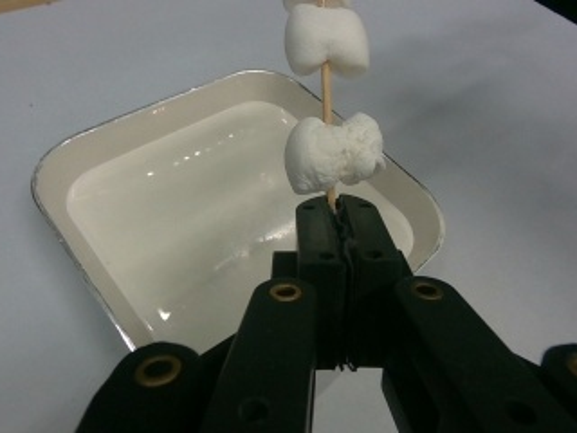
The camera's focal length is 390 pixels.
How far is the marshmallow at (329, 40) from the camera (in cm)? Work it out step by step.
Real span ~ 2.1 cm
Endpoints: (285, 38), (366, 42)
Span in the image = sqrt((366 - 285)**2 + (42 - 38)**2) = 81 px
Distance = focal length * real span / span in the image = 390 * 2.1 / 81 = 10.1 cm
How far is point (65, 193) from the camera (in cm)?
18.2
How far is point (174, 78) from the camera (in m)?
0.246
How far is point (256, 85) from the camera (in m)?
0.235
